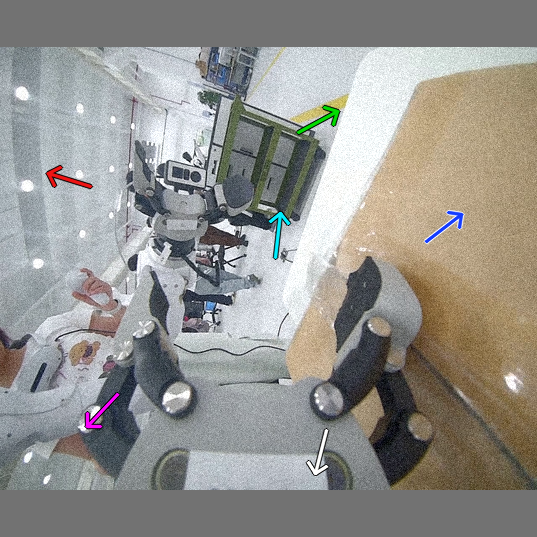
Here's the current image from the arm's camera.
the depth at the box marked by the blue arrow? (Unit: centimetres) Around 7.6 centimetres
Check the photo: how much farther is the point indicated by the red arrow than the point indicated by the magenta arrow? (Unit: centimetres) Around 348.6 centimetres
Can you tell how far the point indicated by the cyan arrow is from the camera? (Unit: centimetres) Around 175.0 centimetres
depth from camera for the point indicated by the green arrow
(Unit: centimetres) Around 145.6 centimetres
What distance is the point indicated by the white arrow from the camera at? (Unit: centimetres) Around 4.3 centimetres
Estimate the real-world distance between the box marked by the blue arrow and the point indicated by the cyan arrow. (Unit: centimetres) Around 172.5 centimetres
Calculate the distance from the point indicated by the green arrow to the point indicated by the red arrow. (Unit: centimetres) Around 513.0 centimetres
